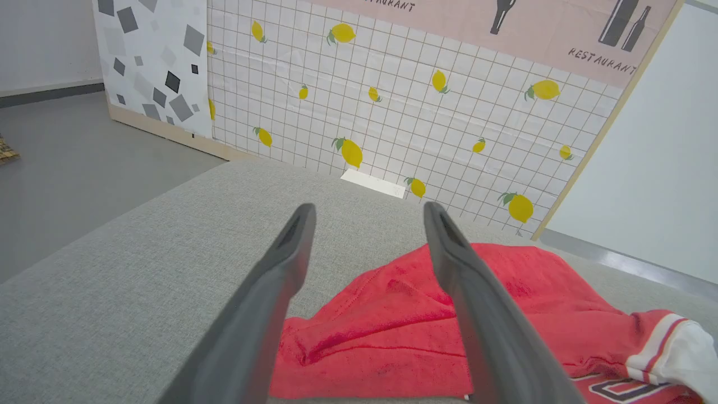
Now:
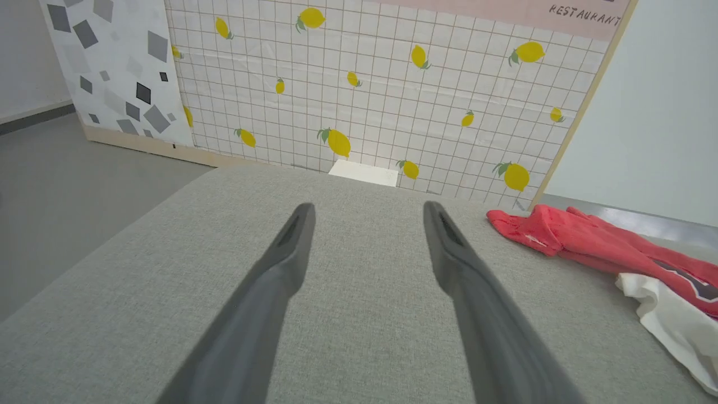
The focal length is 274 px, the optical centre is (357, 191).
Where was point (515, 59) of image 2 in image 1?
[530, 95]
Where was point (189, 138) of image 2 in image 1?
[209, 130]
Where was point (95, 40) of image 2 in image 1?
[135, 27]
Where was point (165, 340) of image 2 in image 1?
[180, 303]
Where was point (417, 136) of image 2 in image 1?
[428, 155]
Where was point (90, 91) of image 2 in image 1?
[122, 73]
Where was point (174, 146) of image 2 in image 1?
[193, 135]
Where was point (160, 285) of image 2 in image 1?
[179, 254]
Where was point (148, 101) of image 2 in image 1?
[176, 90]
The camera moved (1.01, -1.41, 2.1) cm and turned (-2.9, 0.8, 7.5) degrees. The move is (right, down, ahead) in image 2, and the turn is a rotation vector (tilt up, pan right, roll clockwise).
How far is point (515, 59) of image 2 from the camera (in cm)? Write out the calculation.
Same point in image 1: (530, 95)
Lens distortion: small
Corrected for the turn = (530, 95) rotated by (2.9, -0.8, -7.5) degrees = (513, 58)
Parallax in x = 513 - 515 = -2 px, too small to triangulate
Depth by eye ~ 71.2 cm
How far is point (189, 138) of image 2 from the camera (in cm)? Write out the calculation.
Same point in image 1: (209, 130)
Lens distortion: small
Corrected for the turn = (209, 130) rotated by (2.9, -0.8, -7.5) degrees = (195, 135)
Parallax in x = 195 - 189 = 6 px, too small to triangulate
Depth by eye ~ 104.2 cm
